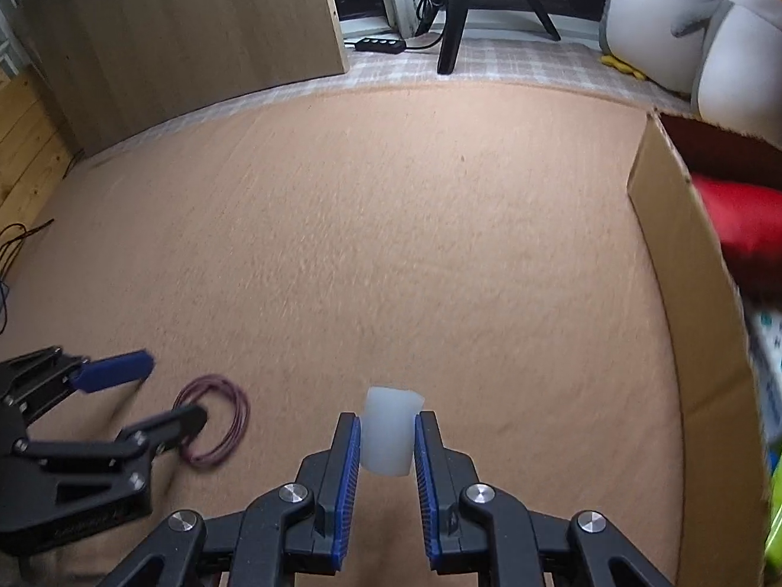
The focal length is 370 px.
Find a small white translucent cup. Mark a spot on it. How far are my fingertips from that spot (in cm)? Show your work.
Where the fingertips would meet: at (388, 430), depth: about 12.9 cm
Small white translucent cup: at (387, 439), depth: about 12.2 cm
Forward = object depth - fingertip depth = 12.2 - 12.9 = -0.7 cm
Right of the fingertips: about 0.0 cm
Down from the fingertips: about 0.1 cm
Total distance = sqrt(forward^2 + right^2 + down^2) = sqrt((-0.7)^2 + 0.0^2 + 0.1^2) = 0.7 cm
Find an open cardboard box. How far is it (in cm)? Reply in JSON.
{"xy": [674, 285], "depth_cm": 13.8}
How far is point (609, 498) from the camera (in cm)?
12.4
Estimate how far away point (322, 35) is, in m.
0.29
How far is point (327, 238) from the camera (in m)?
0.22
